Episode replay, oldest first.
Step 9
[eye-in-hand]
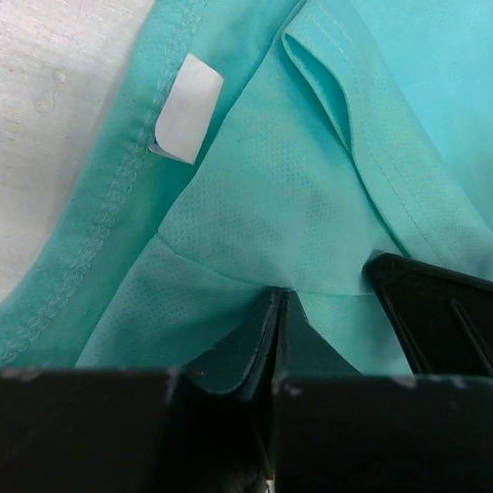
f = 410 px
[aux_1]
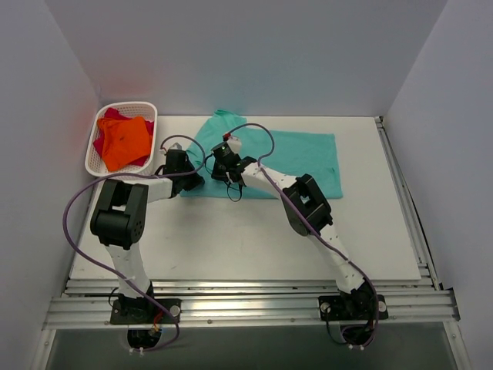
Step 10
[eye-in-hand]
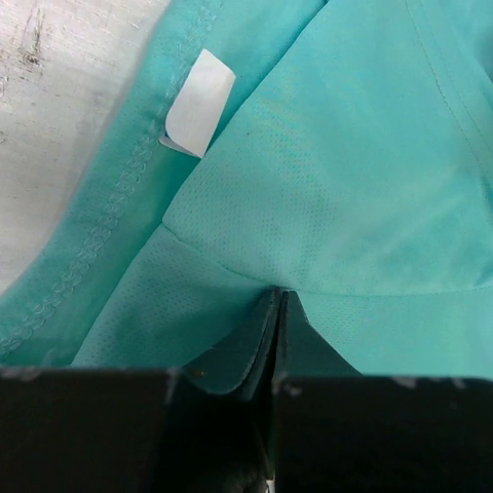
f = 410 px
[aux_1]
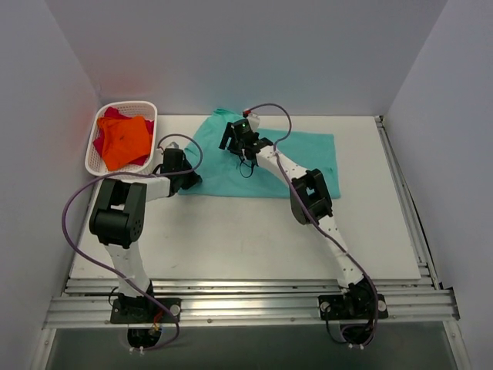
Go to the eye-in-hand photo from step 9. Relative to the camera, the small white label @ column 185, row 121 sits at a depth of 12 cm.
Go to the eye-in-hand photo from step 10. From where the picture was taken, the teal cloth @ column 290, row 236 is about 15 cm away.
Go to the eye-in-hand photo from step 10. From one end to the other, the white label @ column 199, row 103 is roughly 3 cm.
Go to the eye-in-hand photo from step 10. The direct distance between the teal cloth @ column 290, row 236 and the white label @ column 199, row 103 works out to 5 cm.
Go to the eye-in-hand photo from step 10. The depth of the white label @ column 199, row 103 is 12 cm.
